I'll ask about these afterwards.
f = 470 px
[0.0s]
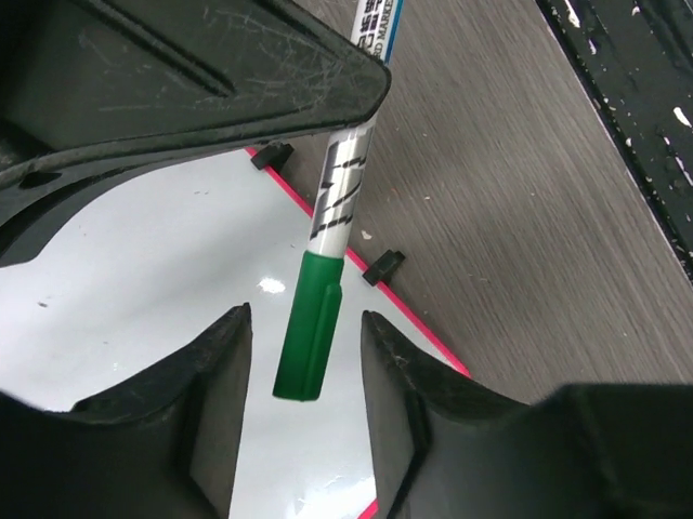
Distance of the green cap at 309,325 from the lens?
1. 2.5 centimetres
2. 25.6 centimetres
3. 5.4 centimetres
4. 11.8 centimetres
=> 4.
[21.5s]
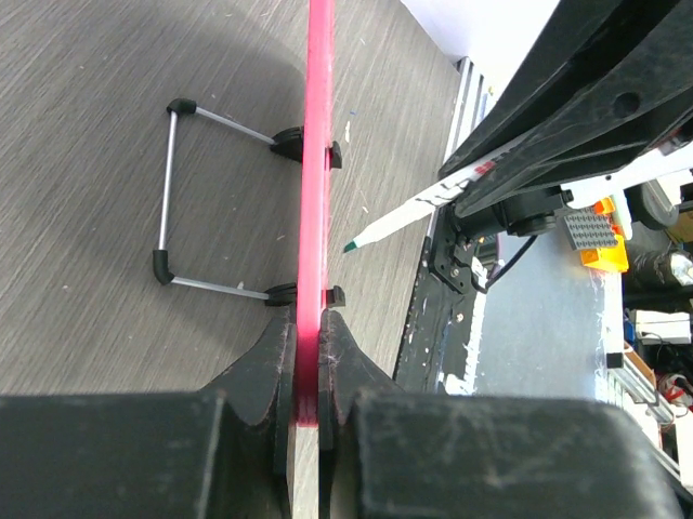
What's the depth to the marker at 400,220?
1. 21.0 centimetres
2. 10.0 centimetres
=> 1.
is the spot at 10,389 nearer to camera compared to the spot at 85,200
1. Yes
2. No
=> 1.
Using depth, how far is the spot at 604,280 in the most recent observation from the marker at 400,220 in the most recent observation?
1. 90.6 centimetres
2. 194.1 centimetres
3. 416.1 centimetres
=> 1.
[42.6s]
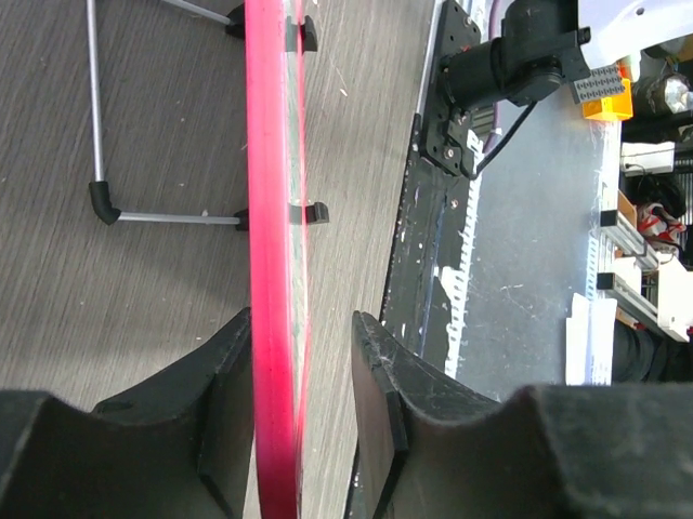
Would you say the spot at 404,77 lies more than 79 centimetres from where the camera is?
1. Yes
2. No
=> 2.
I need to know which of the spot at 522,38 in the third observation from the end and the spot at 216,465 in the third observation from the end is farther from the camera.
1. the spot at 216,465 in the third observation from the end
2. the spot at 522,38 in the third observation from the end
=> 2.
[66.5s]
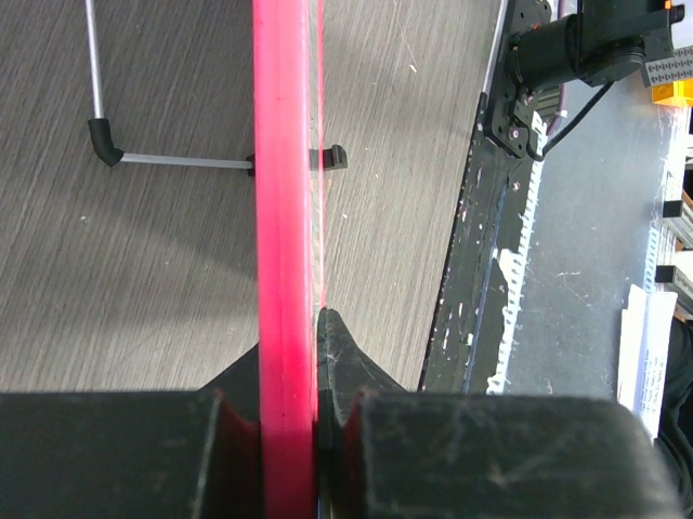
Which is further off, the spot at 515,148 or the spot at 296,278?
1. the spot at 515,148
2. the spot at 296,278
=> 1.
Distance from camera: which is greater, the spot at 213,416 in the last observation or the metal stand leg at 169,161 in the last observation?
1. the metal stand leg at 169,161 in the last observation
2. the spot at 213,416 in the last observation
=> 1.
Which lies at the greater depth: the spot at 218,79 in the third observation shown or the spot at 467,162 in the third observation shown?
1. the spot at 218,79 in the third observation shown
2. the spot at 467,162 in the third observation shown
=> 2.
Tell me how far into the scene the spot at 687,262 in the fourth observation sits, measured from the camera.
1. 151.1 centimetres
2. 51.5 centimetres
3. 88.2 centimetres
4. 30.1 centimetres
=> 3.
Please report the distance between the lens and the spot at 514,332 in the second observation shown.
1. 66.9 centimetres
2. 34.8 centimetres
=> 1.
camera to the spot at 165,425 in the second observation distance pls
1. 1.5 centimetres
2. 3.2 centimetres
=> 2.
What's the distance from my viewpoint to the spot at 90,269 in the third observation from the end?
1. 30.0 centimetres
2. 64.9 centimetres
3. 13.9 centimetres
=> 1.
